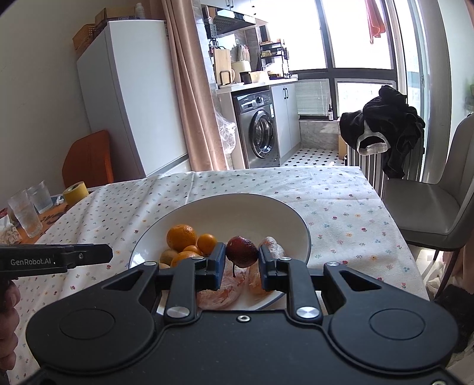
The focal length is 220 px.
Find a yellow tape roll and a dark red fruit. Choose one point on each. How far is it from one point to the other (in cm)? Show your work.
Yellow tape roll: pixel (76, 193), depth ~ 49.9 cm
Dark red fruit: pixel (240, 251), depth ~ 12.7 cm
Difference across the image ~ 47.8 cm
Depth difference = 49.9 - 12.7 = 37.2 cm
Straight-line distance = sqrt(difference across the image**2 + depth difference**2) = sqrt(47.8**2 + 37.2**2) = 60.6 cm
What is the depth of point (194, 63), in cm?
110.4
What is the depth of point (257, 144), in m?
1.863
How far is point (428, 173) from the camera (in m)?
0.856
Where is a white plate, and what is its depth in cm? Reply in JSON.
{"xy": [252, 217], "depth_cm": 29.6}
